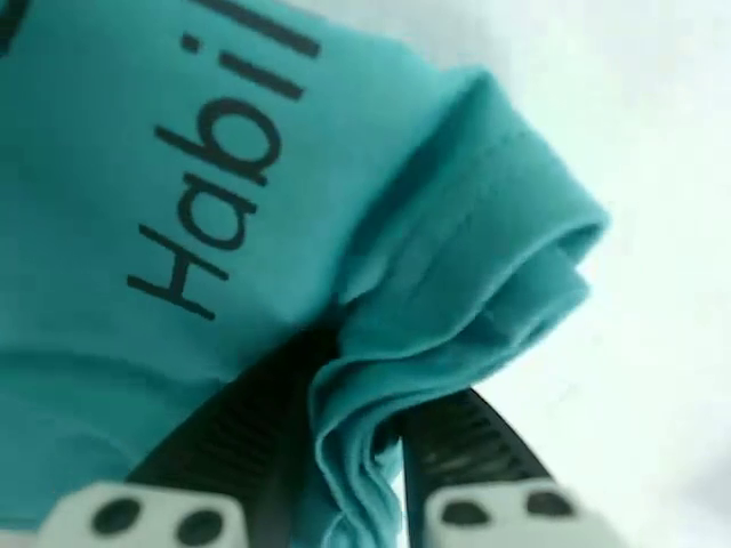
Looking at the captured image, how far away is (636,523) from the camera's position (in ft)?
0.515

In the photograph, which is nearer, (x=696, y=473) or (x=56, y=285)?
(x=56, y=285)

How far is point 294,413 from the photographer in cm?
10.0

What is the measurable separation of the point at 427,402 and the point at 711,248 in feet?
0.218

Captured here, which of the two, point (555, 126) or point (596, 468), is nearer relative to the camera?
point (555, 126)

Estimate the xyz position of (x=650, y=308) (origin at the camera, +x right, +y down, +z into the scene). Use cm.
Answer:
(6.1, 0.8, 11.6)

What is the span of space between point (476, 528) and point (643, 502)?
0.108m

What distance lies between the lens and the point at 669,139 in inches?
3.74

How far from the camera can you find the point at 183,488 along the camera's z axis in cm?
8.0

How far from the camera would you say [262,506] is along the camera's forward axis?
79mm

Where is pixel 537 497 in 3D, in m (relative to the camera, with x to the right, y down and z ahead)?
(0.024, 0.033, 0.077)

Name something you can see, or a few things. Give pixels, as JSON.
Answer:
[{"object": "shirt", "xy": [229, 171]}]

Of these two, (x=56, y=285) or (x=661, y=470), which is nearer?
(x=56, y=285)

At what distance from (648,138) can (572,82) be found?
18 millimetres

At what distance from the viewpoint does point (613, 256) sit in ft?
0.358

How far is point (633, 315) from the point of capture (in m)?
0.117

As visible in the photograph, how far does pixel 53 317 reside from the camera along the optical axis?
0.123 m

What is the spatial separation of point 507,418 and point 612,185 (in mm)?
67
